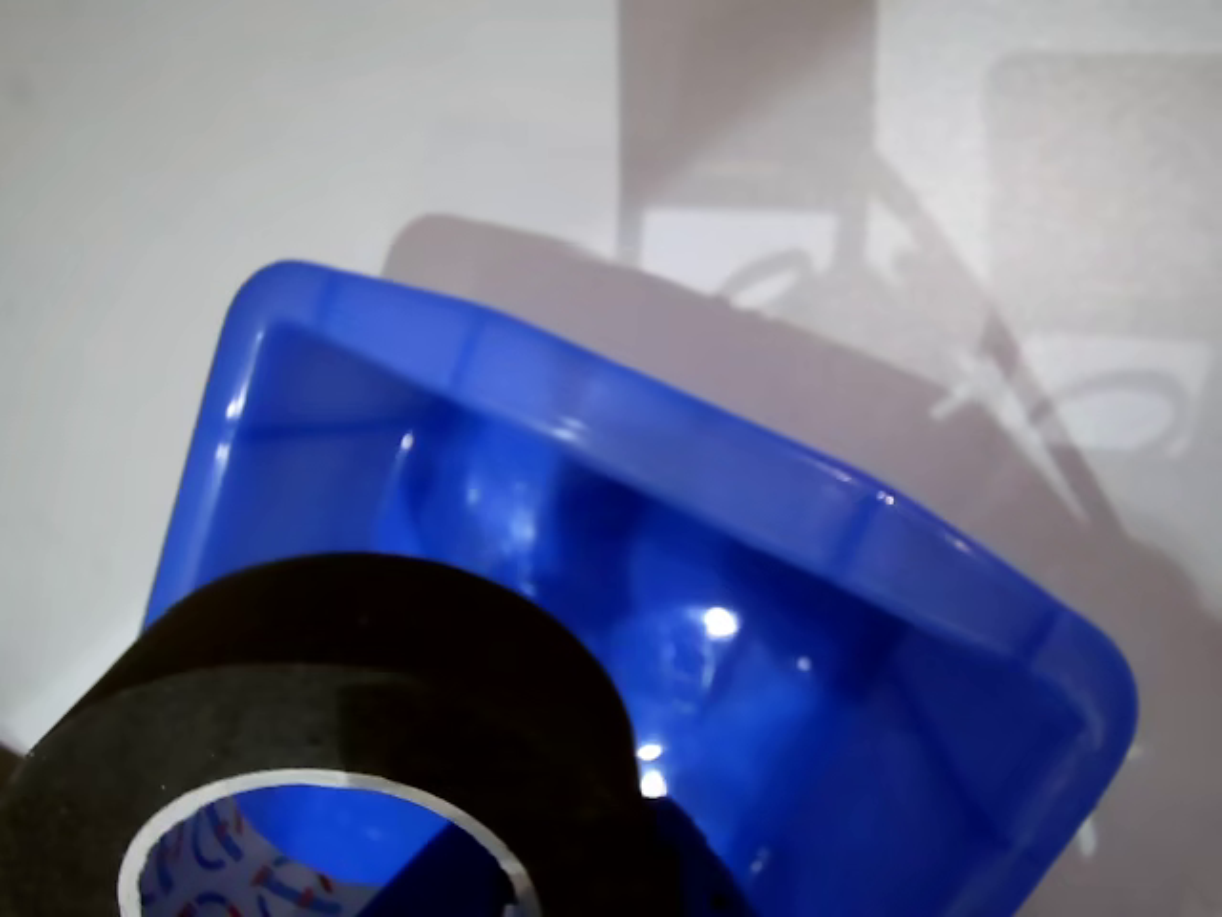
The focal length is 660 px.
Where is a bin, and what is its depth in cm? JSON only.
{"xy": [764, 495], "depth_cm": 7.8}
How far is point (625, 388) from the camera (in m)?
0.079
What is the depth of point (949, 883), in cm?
8.6
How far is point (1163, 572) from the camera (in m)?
0.117
